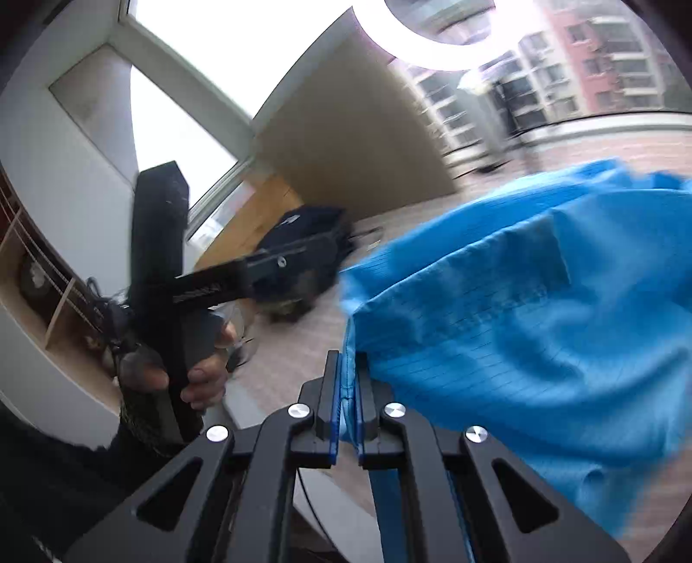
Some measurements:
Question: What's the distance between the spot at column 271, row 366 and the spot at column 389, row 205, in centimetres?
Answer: 41.4 centimetres

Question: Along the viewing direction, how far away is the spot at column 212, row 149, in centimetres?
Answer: 75.0 centimetres

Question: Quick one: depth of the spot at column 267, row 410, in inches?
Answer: 15.7 inches

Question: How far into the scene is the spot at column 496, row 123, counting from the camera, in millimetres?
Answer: 380 millimetres

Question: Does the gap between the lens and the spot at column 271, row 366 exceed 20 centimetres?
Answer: yes

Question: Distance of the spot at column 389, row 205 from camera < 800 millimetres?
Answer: yes

